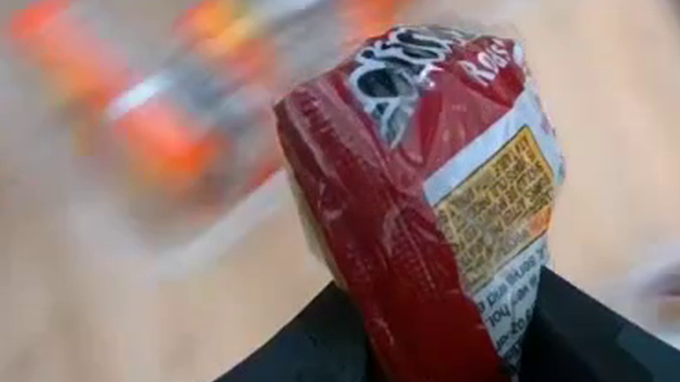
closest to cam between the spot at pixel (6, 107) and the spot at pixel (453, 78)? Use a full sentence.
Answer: Of the spot at pixel (6, 107) and the spot at pixel (453, 78), the shallower in depth is the spot at pixel (453, 78).
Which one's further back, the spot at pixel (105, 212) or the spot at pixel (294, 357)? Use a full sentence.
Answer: Between the spot at pixel (105, 212) and the spot at pixel (294, 357), the object deeper in the scene is the spot at pixel (105, 212).
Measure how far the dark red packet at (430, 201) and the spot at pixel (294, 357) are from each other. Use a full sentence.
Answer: The spot at pixel (294, 357) lies at a distance from the dark red packet at (430, 201) of about 24 mm.
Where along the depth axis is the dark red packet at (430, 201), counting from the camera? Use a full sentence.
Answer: The distance between the lens and the dark red packet at (430, 201) is 71 mm.
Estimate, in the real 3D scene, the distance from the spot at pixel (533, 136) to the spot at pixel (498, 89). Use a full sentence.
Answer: Measured point to point, the spot at pixel (533, 136) and the spot at pixel (498, 89) are 8 mm apart.
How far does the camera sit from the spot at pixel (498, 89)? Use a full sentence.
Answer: The spot at pixel (498, 89) is at a depth of 77 mm.
